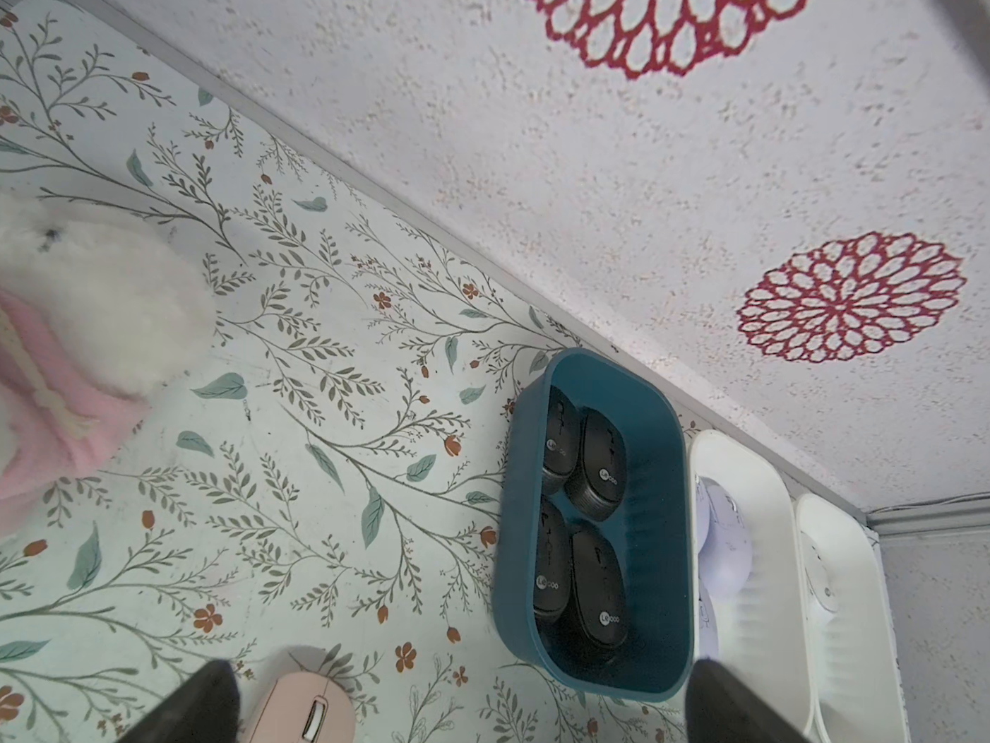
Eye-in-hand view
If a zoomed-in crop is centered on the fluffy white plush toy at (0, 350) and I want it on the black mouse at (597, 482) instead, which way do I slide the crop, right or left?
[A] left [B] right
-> [B] right
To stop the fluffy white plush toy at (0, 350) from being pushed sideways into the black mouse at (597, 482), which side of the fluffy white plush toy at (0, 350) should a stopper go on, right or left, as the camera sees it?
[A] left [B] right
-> [B] right
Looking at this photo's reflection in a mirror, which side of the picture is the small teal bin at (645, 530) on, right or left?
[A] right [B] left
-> [B] left
